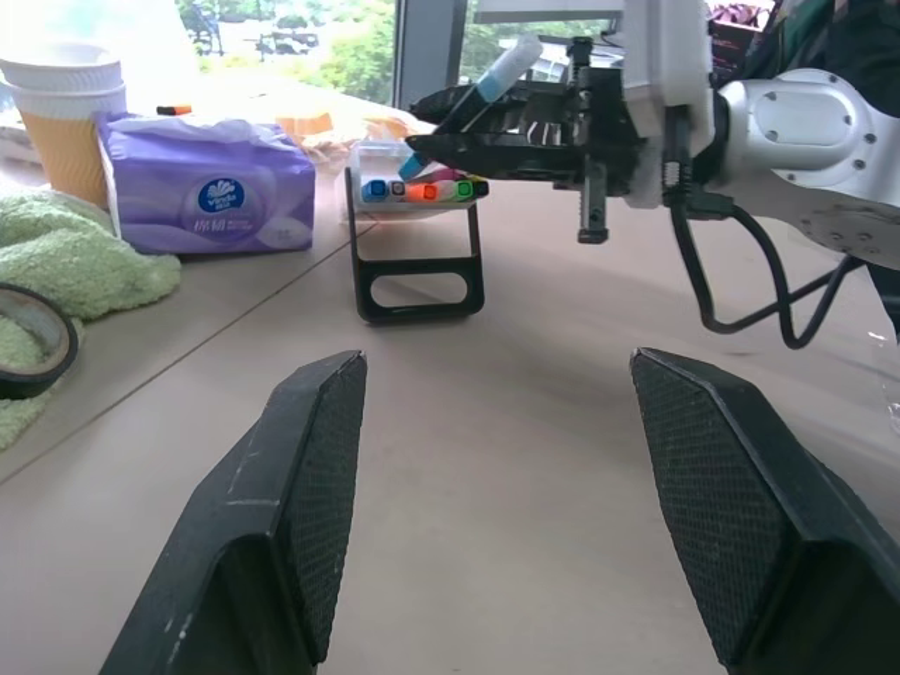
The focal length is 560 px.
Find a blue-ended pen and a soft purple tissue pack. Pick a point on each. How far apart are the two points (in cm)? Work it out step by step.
Blue-ended pen: at (516, 59), depth ≈ 22.8 cm
Soft purple tissue pack: at (227, 186), depth ≈ 33.3 cm
Difference in the image plane ≈ 16.4 cm
Depth difference = 33.3 − 22.8 = 10.5 cm
Straight-line distance = √(difference in the image plane² + depth difference²) = √(16.4² + 10.5²) = 19.5 cm
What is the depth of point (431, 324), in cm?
33.6
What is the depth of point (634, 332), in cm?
35.2
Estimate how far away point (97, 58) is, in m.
0.349
